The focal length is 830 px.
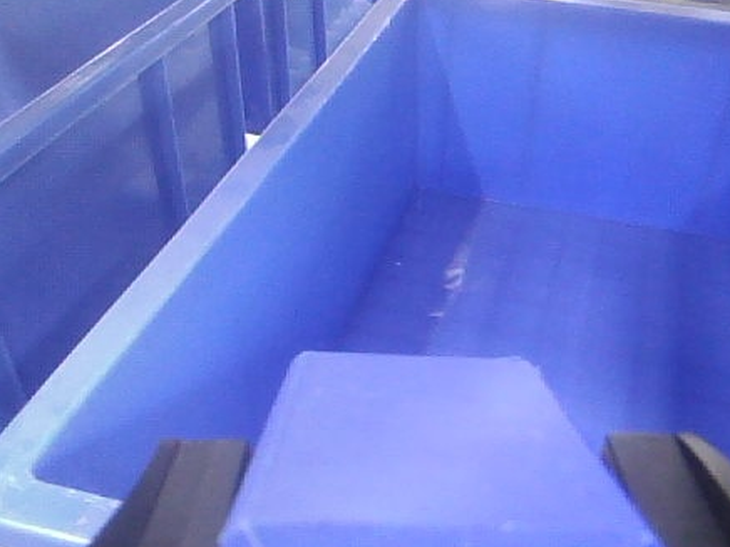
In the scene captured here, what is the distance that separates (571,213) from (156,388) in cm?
40.0

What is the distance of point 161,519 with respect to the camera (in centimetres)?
9.2

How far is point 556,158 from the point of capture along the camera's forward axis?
0.61 meters

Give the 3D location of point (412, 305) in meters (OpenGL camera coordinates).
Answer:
(0.032, -0.021, -0.552)

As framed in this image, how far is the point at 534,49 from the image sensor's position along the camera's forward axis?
0.57 m

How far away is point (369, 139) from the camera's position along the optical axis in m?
0.52

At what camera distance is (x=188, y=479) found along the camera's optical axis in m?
0.10

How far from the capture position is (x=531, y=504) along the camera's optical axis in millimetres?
77

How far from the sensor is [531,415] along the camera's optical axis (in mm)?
98

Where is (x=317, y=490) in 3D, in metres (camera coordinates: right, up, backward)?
(-0.004, -0.020, -0.079)

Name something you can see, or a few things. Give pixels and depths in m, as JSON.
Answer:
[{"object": "empty blue bin", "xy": [208, 315], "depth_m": 0.350}]

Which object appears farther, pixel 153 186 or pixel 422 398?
pixel 153 186

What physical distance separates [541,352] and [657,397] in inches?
2.93

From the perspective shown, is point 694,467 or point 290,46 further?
point 290,46

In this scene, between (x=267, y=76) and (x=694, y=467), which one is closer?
(x=694, y=467)

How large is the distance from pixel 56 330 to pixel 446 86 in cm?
31.3

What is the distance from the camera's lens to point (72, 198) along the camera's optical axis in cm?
46.9

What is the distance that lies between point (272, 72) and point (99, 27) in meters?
0.14
